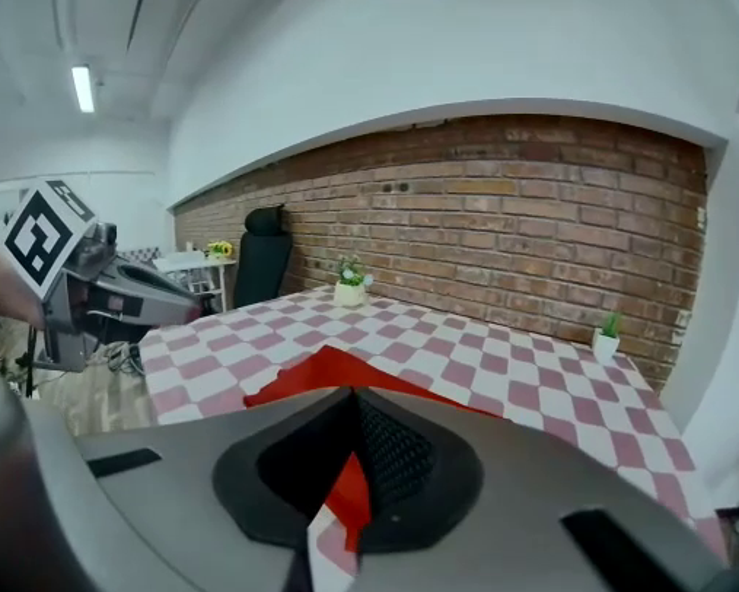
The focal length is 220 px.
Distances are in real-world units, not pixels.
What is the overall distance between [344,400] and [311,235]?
1087 mm

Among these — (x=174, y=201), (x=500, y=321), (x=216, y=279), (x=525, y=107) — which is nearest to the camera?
(x=525, y=107)

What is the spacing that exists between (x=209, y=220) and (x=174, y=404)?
7.682 ft

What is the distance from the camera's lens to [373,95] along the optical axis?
59.5cm

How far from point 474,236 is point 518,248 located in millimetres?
144

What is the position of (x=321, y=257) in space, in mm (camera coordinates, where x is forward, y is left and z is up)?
(1078, 243, 194)

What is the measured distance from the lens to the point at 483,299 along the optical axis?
0.706 meters

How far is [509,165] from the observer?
0.561m

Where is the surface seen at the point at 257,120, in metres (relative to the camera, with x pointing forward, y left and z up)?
(0.961, 0.647, 1.021)

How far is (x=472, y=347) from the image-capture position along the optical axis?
548 millimetres

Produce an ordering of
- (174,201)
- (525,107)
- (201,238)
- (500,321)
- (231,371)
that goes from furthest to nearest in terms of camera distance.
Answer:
1. (174,201)
2. (201,238)
3. (500,321)
4. (525,107)
5. (231,371)

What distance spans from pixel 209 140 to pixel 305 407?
234.2 centimetres

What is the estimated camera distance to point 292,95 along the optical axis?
2.574 ft

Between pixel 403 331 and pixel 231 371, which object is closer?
pixel 231 371

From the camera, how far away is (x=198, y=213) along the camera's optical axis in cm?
207.8

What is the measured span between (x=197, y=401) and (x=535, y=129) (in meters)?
1.072

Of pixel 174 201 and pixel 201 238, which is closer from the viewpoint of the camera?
pixel 201 238

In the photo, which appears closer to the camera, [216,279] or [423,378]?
[423,378]

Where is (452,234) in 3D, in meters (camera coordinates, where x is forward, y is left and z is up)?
(0.715, -0.287, 0.210)

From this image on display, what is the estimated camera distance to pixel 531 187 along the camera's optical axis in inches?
21.42

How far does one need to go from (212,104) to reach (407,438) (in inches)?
102.05

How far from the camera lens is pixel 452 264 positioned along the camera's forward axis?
739mm

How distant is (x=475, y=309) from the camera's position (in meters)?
0.725
